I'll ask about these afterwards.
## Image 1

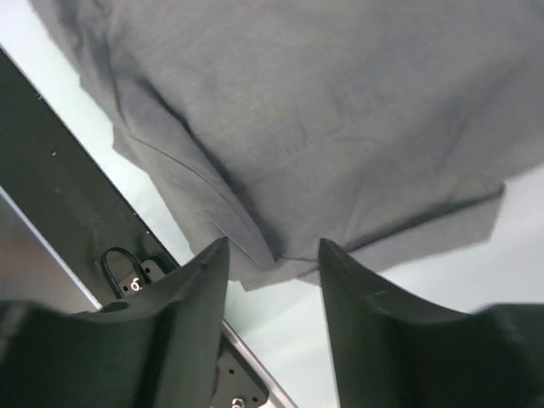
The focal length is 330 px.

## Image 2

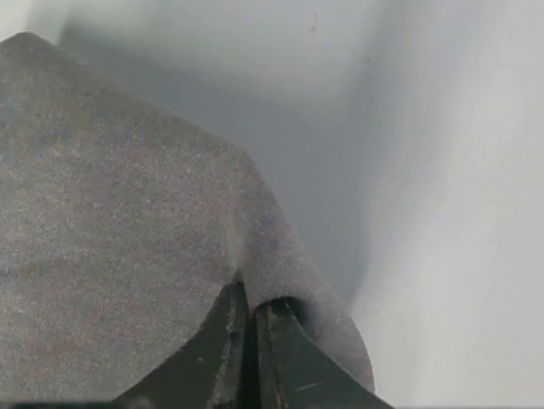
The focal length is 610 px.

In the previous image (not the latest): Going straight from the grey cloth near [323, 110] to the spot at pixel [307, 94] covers 1.8 centimetres.
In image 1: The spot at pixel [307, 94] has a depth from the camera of 26.2 centimetres.
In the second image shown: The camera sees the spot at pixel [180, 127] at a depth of 17.0 centimetres.
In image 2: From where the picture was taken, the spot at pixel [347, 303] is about 22.5 centimetres away.
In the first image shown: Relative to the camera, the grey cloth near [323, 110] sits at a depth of 26.1 centimetres.
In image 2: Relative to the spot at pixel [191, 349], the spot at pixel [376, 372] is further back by 12.2 centimetres.
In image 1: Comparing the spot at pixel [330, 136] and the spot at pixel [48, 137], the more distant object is the spot at pixel [48, 137].
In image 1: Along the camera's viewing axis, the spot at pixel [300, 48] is 26.0 centimetres out.
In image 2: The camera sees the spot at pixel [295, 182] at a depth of 22.0 centimetres.
